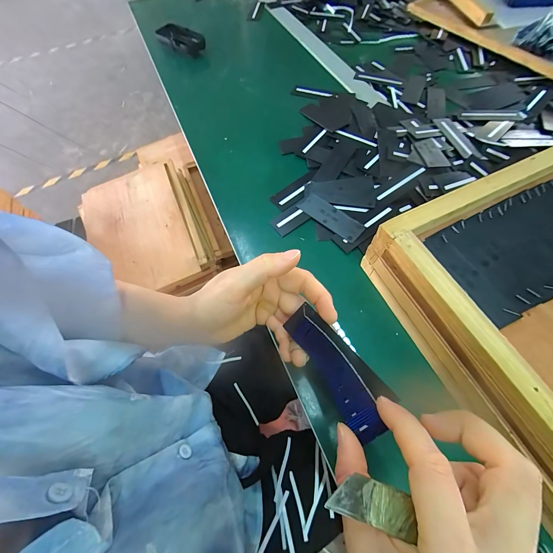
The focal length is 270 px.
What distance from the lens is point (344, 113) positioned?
449 mm

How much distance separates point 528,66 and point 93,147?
214.0 cm

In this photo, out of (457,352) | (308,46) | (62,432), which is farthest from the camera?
(308,46)

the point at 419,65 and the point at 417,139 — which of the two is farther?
the point at 419,65

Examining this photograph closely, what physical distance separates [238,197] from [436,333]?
0.295 metres

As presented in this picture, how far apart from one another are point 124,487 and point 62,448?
0.060 m

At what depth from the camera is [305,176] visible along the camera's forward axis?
395 mm

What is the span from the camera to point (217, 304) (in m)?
0.189

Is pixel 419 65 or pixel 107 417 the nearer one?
pixel 107 417

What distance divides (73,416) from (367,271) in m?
0.294

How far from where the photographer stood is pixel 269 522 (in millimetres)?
344

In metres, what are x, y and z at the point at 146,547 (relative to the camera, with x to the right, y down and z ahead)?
(-0.080, 0.166, 0.164)

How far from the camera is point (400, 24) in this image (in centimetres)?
60.4

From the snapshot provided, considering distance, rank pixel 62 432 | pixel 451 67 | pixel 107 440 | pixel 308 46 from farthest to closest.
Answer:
pixel 308 46 > pixel 451 67 > pixel 107 440 > pixel 62 432

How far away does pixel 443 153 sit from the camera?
0.380m

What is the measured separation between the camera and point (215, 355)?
1.398ft

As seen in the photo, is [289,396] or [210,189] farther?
[289,396]

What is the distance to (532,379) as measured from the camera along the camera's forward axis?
0.596ft

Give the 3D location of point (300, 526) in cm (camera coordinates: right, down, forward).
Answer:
(3.2, 33.1, 35.6)

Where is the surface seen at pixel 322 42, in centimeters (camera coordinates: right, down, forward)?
(10.1, -51.8, 59.3)

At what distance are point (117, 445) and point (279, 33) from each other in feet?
2.697

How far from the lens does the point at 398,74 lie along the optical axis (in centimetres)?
50.8

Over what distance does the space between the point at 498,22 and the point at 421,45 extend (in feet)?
0.481
